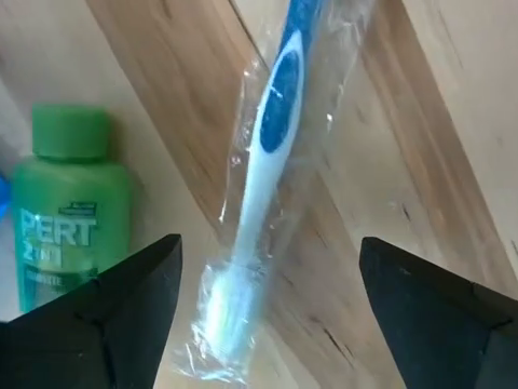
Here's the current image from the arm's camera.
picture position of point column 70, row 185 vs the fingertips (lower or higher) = higher
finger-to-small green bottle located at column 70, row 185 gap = 67 millimetres
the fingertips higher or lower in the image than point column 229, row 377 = higher
